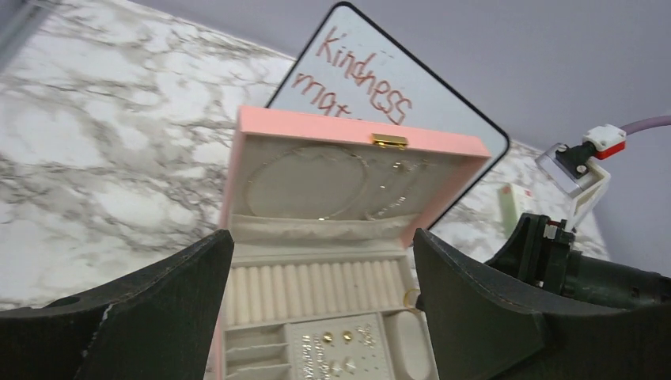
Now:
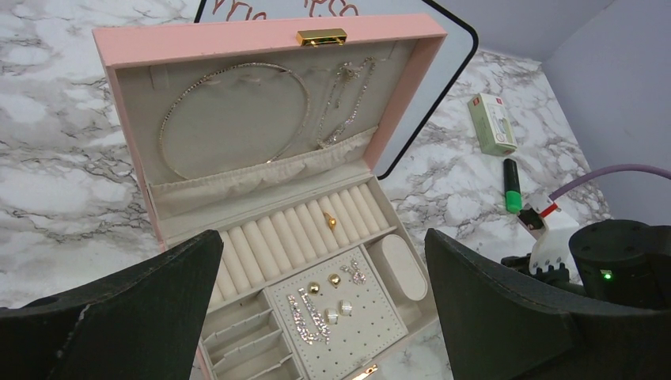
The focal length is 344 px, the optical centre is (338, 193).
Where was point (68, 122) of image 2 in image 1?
[162, 153]
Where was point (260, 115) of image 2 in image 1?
[325, 183]
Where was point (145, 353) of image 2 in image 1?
on the gripper
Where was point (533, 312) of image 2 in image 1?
on the gripper
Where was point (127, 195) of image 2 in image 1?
[193, 221]
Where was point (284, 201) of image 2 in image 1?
[323, 255]
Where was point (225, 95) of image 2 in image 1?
[305, 165]
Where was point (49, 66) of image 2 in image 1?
[158, 107]
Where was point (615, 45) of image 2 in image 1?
[645, 162]
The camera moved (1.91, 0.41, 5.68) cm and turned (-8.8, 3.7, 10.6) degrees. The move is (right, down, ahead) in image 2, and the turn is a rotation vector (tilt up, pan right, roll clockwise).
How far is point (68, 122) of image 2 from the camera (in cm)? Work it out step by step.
Same point in image 1: (162, 153)
Lens distortion: small
Without the rotation = (162, 153) rotated by (8.8, -3.7, -10.6) degrees = (119, 134)
Parallax in x = 119 - 68 = 51 px
Pixels from centre = 119 - 338 = -219 px
Depth = (focal length · move right - pixels from centre · move ahead) / parallax = (344 · 1.91 - (-219) · 5.68) / 51 = (657.04 - (-1243.92)) / 51 = 1900.96 / 51 = 37.3 cm
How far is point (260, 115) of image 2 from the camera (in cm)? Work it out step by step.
Same point in image 1: (325, 183)
Lens distortion: small
Without the rotation = (325, 183) rotated by (8.8, -3.7, -10.6) degrees = (296, 134)
Parallax in x = 296 - 260 = 36 px
Pixels from centre = 296 - 338 = -42 px
Depth = (focal length · move right - pixels from centre · move ahead) / parallax = (344 · 1.91 - (-42) · 5.68) / 36 = (657.04 - (-238.56)) / 36 = 895.6 / 36 = 24.9 cm
